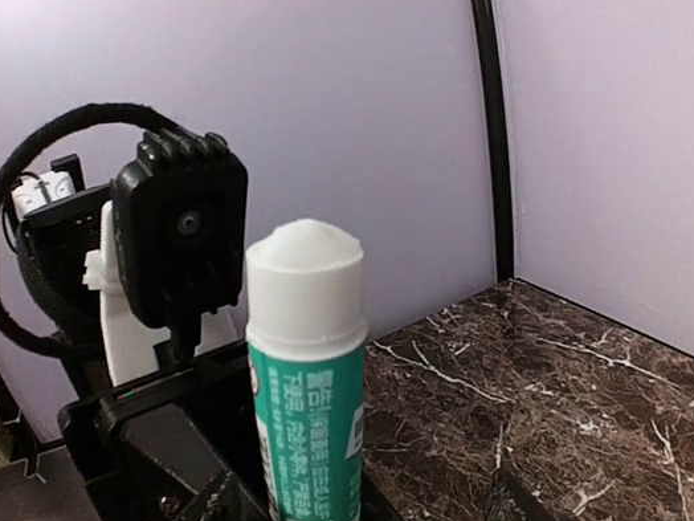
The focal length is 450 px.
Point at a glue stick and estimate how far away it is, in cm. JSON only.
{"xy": [307, 328], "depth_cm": 7.4}
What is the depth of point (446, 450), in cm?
54.1
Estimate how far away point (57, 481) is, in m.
0.532
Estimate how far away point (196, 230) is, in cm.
11.5
